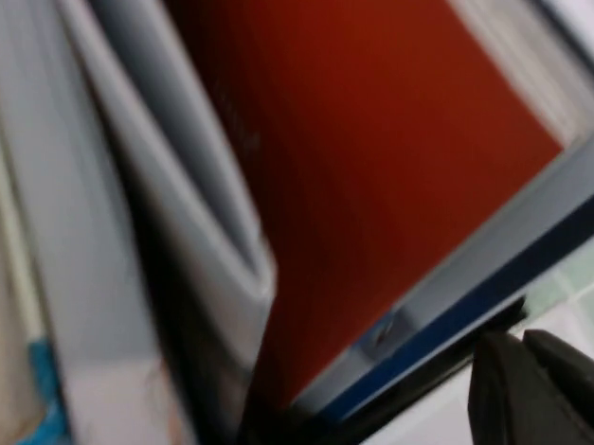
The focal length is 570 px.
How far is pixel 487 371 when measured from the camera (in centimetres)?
10.6

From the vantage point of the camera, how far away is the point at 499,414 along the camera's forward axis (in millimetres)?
98

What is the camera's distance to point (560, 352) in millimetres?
102

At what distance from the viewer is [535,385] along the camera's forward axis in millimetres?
89

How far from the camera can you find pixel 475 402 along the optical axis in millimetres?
114

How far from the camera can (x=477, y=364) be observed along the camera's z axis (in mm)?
113

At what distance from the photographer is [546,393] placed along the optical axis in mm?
87

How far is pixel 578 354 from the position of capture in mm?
102

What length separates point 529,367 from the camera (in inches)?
3.75
